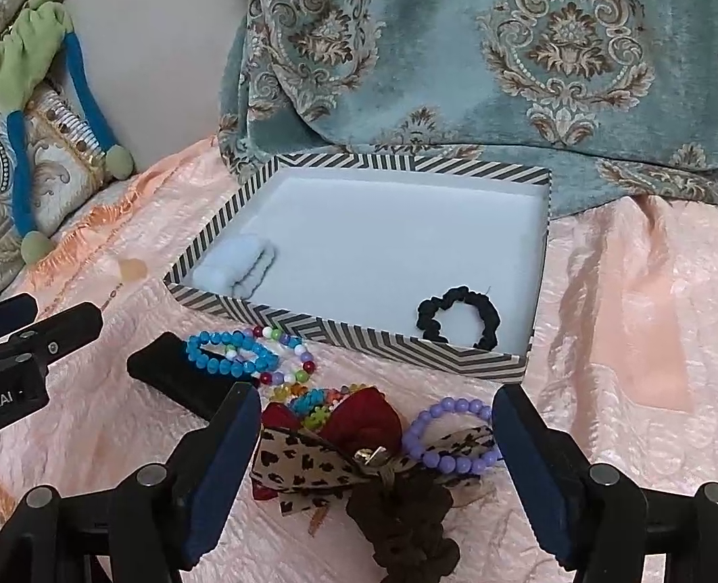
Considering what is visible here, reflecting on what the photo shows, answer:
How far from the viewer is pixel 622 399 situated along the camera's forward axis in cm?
21.5

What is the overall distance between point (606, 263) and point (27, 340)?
36.4cm

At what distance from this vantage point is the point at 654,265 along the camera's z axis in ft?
0.99

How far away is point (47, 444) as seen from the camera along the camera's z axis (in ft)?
0.93

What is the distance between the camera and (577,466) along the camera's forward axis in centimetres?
7.4

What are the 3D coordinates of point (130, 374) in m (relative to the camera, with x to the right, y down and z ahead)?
(-0.190, 0.070, 0.306)

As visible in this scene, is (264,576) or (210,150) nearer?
(264,576)

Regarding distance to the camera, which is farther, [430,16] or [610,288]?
[430,16]

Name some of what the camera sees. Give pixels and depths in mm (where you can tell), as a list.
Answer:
- striped box (353, 340): 298 mm
- brown scrunchie (411, 539): 177 mm
- blue bead bracelet (225, 350)
- multicolour bead string (293, 357)
- black scrunchie (458, 316): 314 mm
- purple bead bracelet (451, 434)

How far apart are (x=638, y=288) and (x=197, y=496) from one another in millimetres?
350

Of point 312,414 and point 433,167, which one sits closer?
point 312,414

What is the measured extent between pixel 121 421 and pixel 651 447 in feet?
1.28

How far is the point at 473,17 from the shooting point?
1.274 feet

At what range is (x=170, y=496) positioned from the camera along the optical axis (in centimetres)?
6.9

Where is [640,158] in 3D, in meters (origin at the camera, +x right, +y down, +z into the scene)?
(0.319, -0.151, 0.378)

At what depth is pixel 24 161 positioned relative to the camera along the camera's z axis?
562 mm

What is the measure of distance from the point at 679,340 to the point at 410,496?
24.0 centimetres

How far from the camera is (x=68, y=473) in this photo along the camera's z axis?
0.26 m
